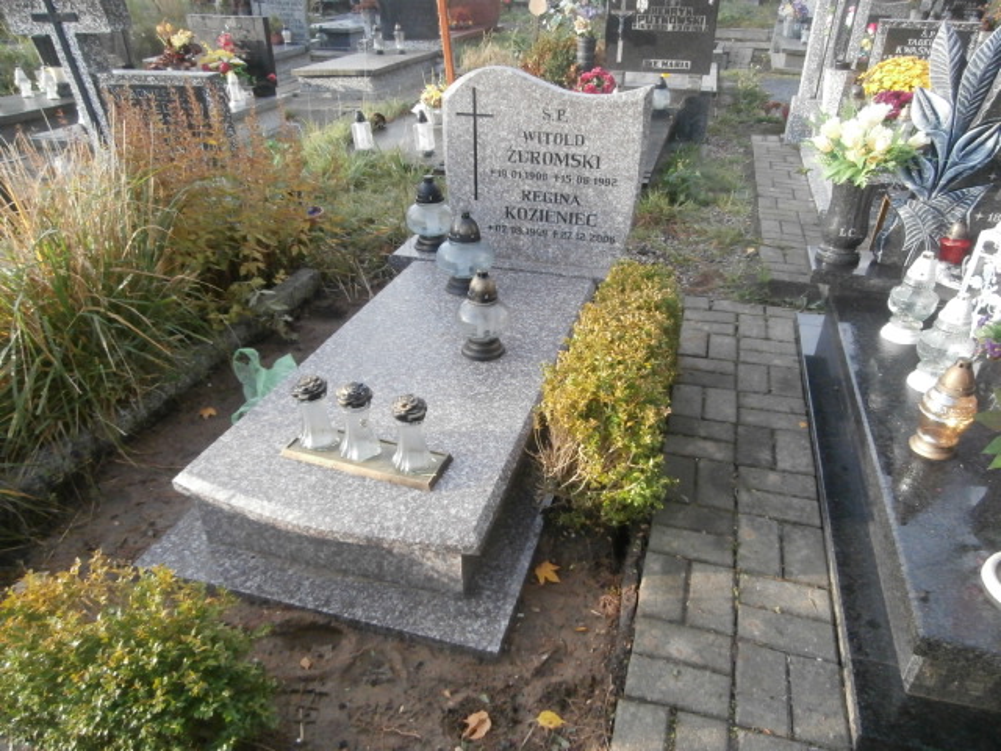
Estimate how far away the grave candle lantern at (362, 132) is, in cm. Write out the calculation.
Endpoints: (357, 109), (366, 150)
Real size ≈ 30.4 cm
Size in pixels = √((366 - 357)² + (150 - 109)²) = 42 px
Focal length ≈ 690 px
Distance = focal length · real size / size in pixels = 690 · 30.4 / 42 = 499.4 cm
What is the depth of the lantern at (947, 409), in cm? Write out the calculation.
Endpoints: (973, 363), (912, 450)
Real size ≈ 24.9 cm
Size in pixels = √((973 - 912)² + (450 - 363)²) = 106 px
Distance = focal length · real size / size in pixels = 690 · 24.9 / 106 = 162.1 cm
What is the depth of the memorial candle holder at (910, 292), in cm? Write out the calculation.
Endpoints: (934, 254), (881, 338)
Real size ≈ 30.3 cm
Size in pixels = √((934 - 881)² + (338 - 254)²) = 99 px
Distance = focal length · real size / size in pixels = 690 · 30.3 / 99 = 211.2 cm
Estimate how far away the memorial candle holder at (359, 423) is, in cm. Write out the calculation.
Endpoints: (356, 382), (361, 462)
Real size ≈ 18.5 cm
Size in pixels = √((361 - 356)² + (462 - 382)²) = 80 px
Distance = focal length · real size / size in pixels = 690 · 18.5 / 80 = 159.6 cm
